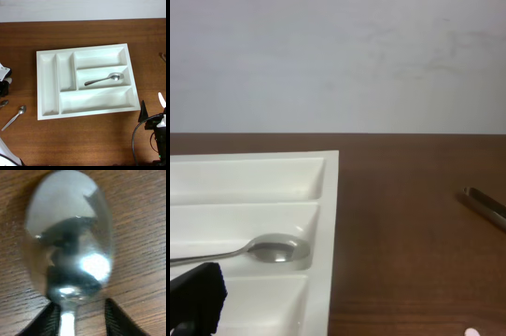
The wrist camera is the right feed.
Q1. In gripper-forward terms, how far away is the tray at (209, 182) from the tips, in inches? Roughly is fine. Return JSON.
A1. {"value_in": 12}

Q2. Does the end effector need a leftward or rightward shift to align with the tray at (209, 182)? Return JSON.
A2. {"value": "left"}

